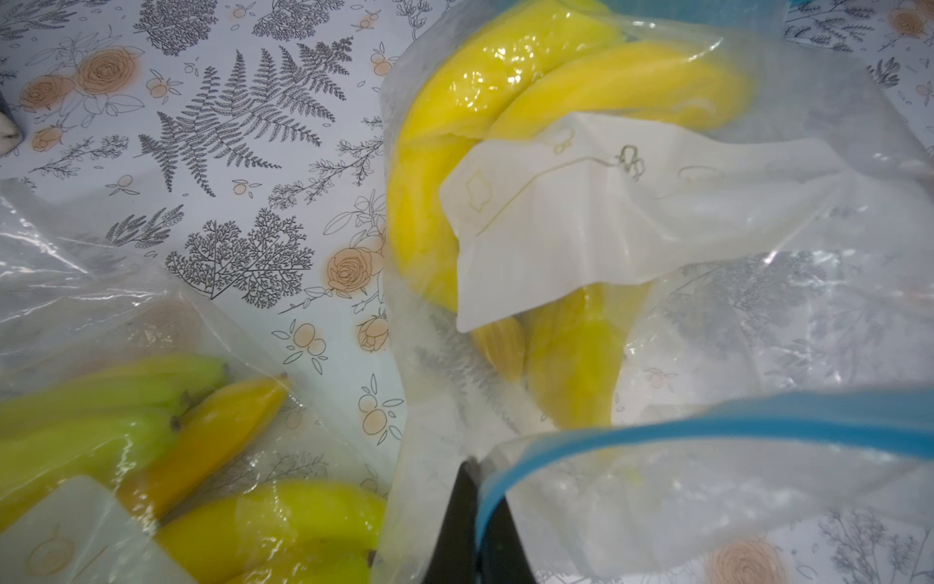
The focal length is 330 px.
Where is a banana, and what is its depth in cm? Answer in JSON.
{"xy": [238, 530], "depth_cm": 13.1}
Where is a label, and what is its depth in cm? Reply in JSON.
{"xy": [98, 530], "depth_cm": 9.8}
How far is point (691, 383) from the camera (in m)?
0.185
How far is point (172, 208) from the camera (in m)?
0.206
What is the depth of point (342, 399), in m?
0.178
